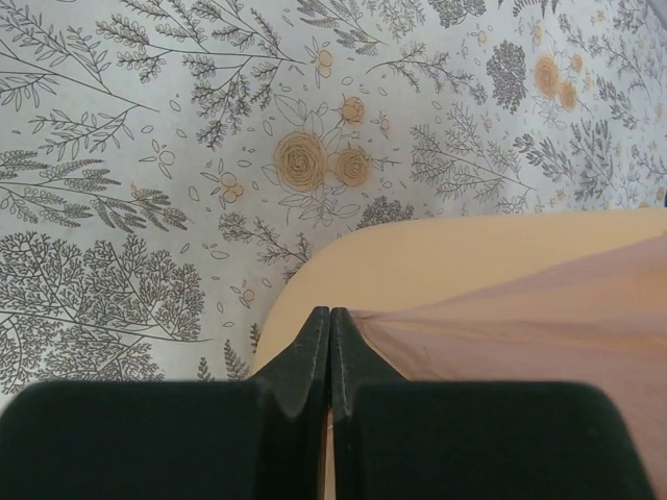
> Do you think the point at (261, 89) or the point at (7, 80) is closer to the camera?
The point at (7, 80).
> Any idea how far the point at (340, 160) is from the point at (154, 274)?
14.2 cm.
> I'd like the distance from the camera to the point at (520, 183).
42.0 cm.
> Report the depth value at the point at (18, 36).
21.0 cm.
